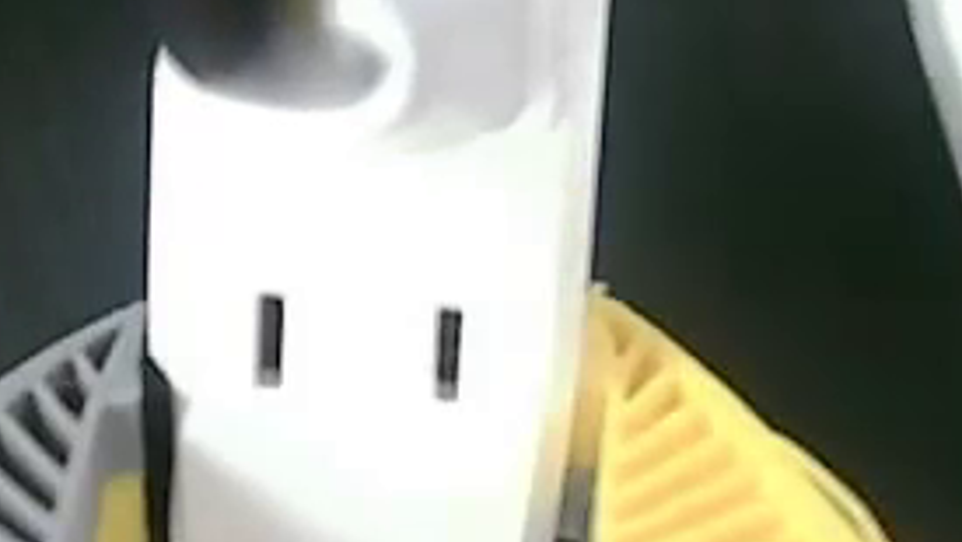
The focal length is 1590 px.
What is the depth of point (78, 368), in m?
0.117
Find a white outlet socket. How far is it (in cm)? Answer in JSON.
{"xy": [372, 257], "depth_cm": 11.2}
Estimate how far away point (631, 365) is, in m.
0.120
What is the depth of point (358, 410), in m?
0.114
